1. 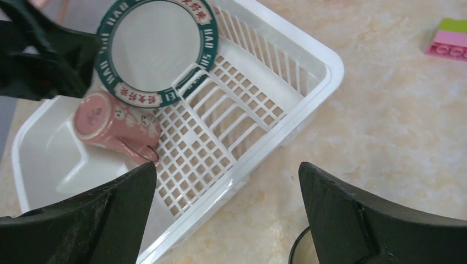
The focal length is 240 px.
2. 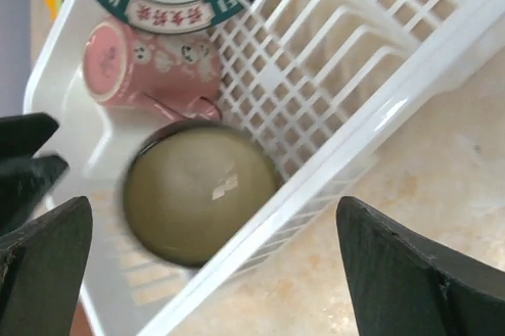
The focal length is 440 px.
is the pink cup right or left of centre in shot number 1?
left
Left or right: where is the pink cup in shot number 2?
left
